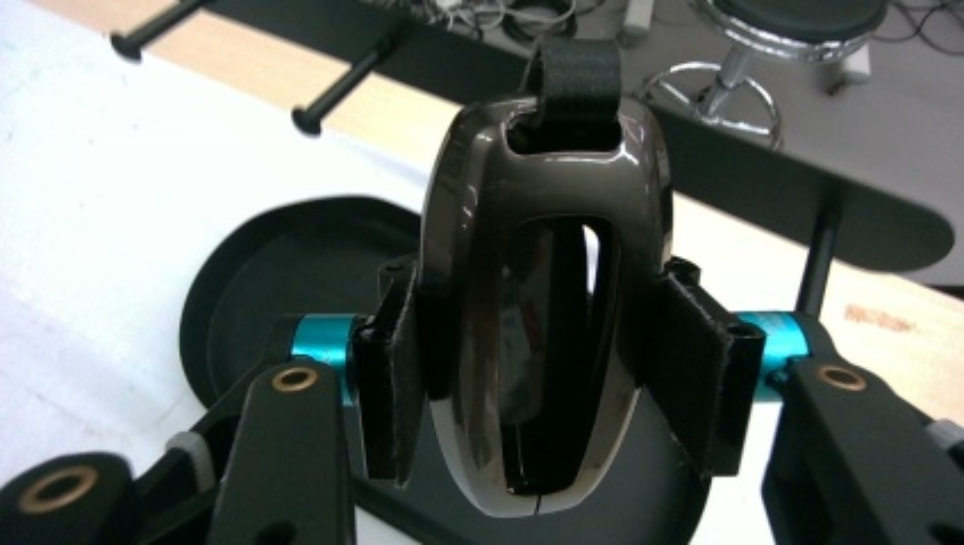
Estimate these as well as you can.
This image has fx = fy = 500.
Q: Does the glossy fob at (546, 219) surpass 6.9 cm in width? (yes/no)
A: No
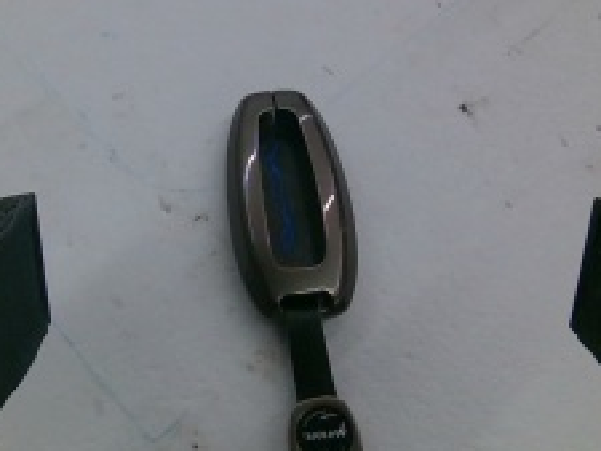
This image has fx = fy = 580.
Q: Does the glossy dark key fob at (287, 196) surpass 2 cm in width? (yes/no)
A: Yes
